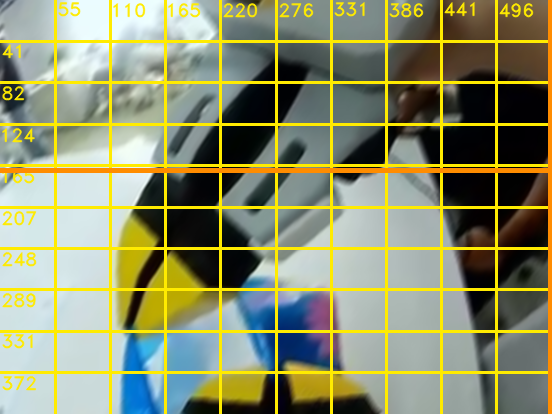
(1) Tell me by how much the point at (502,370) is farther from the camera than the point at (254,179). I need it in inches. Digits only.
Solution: 5.3
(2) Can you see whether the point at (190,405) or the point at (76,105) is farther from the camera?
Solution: point at (76,105)
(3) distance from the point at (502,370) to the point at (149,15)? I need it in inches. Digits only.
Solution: 172.0
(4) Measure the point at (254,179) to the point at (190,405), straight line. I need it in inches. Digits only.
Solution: 2.8
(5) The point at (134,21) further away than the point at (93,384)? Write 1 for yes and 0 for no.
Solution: 1
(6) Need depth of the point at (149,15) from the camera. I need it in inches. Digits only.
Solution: 128.6
